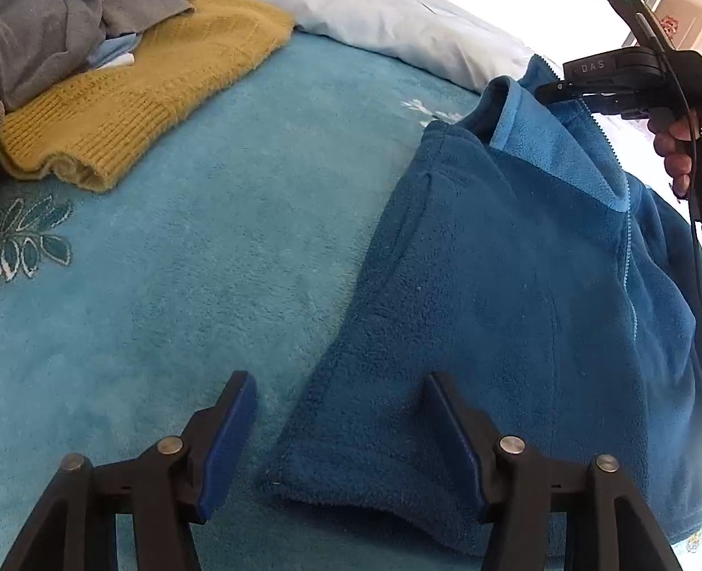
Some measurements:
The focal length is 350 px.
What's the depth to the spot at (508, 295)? about 16.1 centimeters
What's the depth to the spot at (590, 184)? about 23.3 centimeters
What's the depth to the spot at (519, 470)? about 6.4 centimeters
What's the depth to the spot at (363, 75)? about 32.9 centimeters
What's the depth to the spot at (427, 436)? about 10.8 centimeters
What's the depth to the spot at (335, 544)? about 9.7 centimeters
